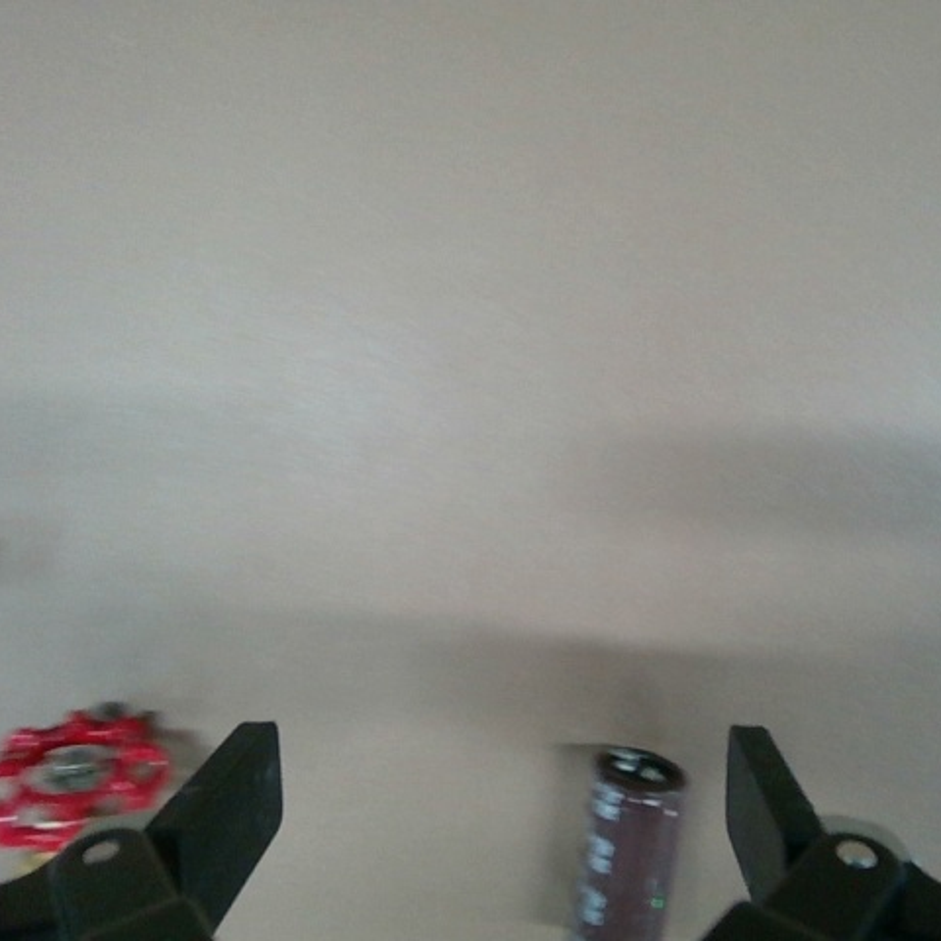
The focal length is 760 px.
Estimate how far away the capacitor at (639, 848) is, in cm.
24.5
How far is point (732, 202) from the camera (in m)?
0.240
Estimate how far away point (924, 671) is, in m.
0.245
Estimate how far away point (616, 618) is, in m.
0.250
